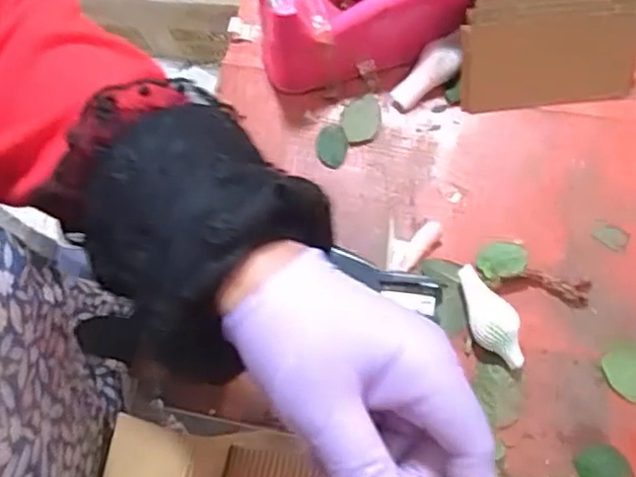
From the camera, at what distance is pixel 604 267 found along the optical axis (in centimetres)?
50.6

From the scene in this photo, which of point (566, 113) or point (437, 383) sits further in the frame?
point (566, 113)

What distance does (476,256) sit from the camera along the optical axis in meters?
0.52

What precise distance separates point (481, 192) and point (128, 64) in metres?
0.31

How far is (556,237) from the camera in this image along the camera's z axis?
0.52 meters

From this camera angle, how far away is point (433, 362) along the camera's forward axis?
25.3 centimetres

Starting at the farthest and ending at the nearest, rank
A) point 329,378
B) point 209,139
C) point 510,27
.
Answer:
1. point 510,27
2. point 209,139
3. point 329,378

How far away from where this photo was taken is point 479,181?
536mm

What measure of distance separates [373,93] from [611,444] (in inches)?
13.50

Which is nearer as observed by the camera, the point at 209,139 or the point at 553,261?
the point at 209,139

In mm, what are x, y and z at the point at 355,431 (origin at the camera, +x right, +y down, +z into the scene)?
(15, 72, 248)

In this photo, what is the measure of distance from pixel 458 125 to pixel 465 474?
0.35m

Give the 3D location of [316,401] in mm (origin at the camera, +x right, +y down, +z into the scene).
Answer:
(1, 60, 248)

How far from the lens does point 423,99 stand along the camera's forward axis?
1.838 ft

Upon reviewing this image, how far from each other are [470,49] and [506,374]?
0.25 metres

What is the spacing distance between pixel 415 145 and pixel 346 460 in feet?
1.15

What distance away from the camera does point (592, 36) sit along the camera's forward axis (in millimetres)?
497

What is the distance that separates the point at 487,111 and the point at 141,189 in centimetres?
36.3

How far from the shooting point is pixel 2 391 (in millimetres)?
266

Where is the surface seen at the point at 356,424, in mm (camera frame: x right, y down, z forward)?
(16, 69, 248)

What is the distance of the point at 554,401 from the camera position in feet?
1.59

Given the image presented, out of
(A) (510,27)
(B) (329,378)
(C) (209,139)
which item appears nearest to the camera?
(B) (329,378)

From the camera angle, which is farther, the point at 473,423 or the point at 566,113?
the point at 566,113
